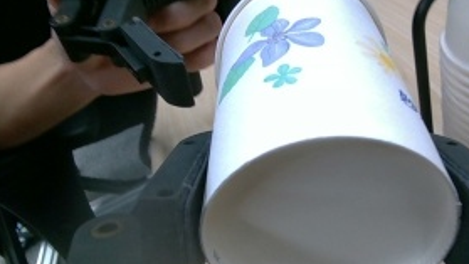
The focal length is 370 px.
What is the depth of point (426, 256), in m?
0.072
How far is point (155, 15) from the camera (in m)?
0.208
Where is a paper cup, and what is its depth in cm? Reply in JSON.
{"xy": [331, 207], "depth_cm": 6.4}
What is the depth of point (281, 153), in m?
0.056
